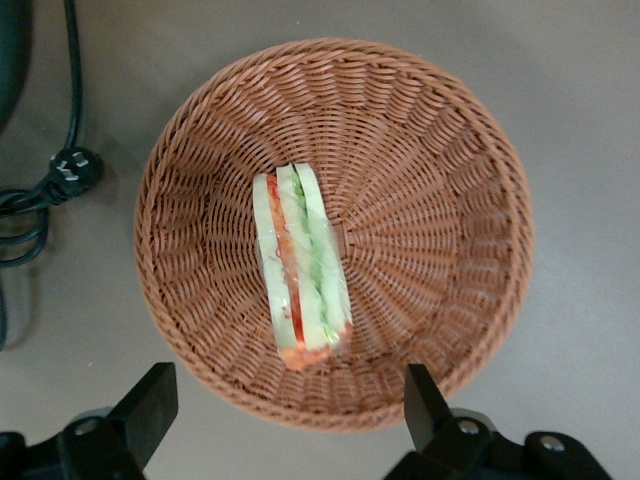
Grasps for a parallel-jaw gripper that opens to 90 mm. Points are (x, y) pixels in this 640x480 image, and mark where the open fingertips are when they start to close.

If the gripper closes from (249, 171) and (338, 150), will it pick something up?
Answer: No

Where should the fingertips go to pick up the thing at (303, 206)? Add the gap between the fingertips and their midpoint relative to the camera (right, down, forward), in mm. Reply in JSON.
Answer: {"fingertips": [[260, 315], [364, 289]], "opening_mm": 69, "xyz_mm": [-7, 36, 246]}

